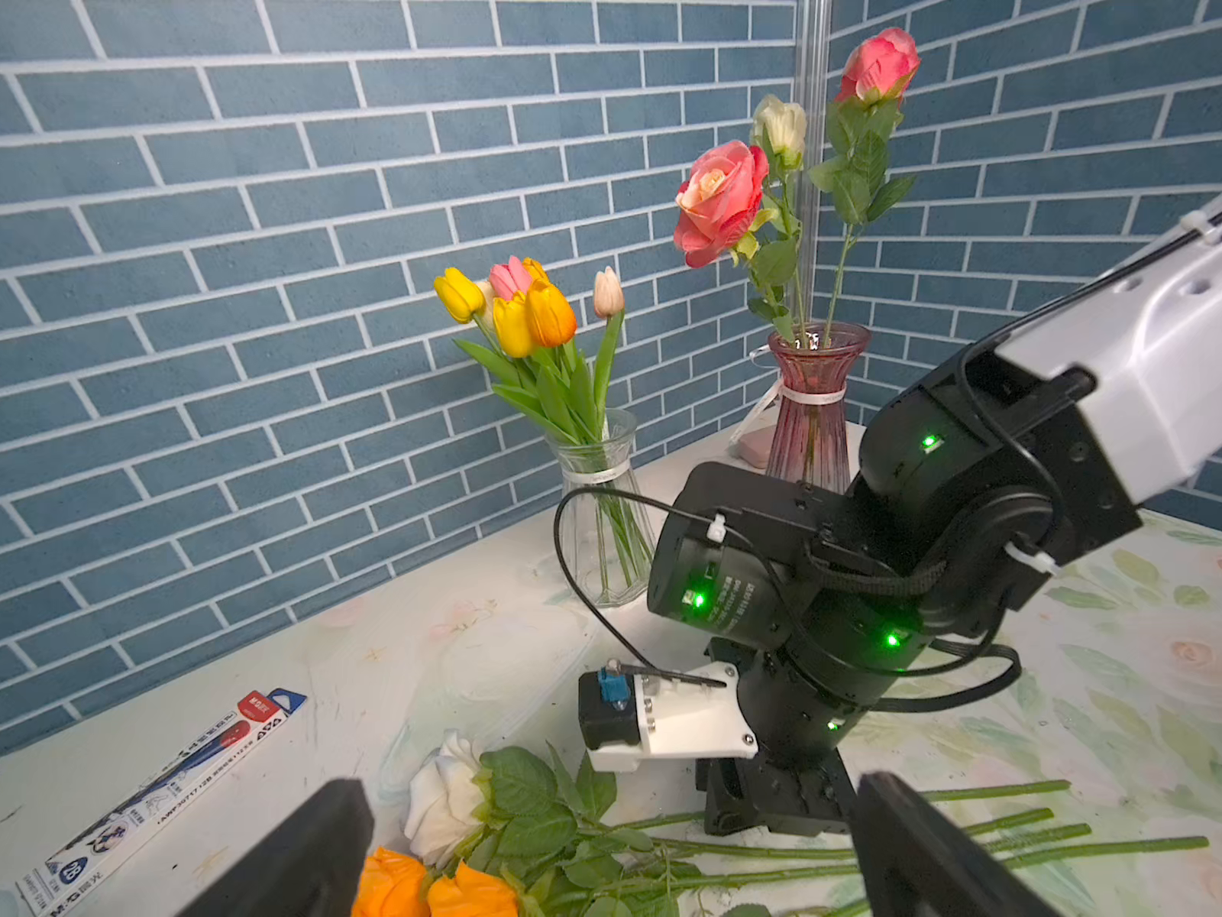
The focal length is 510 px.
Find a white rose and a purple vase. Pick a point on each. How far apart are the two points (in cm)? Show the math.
White rose: at (444, 791), depth ~ 32.7 cm
Purple vase: at (810, 441), depth ~ 55.6 cm
Difference in the image plane ~ 39.6 cm
Depth difference = 55.6 - 32.7 = 22.9 cm
Distance = sqrt(difference in the image plane**2 + depth difference**2) = sqrt(39.6**2 + 22.9**2) = 45.7 cm
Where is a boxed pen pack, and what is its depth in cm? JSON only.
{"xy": [77, 867], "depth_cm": 37.9}
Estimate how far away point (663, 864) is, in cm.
32.9
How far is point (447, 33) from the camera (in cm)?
51.2
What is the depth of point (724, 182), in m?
0.382
